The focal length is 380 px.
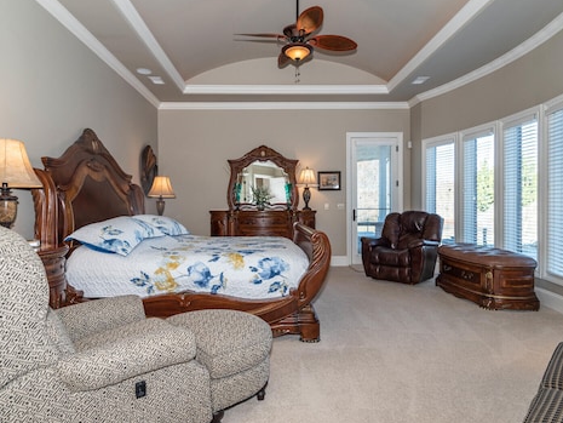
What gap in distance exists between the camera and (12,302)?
48.7 inches

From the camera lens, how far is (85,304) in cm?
212

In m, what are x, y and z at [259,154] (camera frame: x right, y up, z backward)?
(-0.37, 0.97, -6.47)

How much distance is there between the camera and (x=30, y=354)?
1294mm

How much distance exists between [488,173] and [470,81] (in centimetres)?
131

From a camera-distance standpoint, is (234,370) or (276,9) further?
(276,9)

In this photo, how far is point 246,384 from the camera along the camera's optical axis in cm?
205

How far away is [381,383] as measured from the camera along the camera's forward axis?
2.38 metres

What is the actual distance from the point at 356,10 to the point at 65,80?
309 cm

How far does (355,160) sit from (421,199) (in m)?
1.28

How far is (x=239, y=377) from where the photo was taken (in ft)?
6.59

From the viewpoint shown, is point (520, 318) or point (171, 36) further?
point (171, 36)

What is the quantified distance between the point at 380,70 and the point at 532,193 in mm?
2750

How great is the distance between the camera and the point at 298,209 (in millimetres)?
6543

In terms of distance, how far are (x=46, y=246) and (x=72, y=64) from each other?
1.84 metres

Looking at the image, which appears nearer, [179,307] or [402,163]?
[179,307]

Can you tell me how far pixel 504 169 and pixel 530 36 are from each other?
1477mm

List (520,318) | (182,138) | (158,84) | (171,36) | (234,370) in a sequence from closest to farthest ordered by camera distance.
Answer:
(234,370), (520,318), (171,36), (158,84), (182,138)

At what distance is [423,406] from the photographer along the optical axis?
2118 mm

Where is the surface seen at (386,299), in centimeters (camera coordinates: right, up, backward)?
(121, -101, -437)

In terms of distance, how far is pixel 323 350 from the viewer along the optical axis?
291 cm

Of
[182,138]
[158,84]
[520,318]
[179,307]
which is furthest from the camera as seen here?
[182,138]

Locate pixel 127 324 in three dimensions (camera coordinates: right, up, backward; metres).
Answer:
(-0.85, -0.62, -2.10)
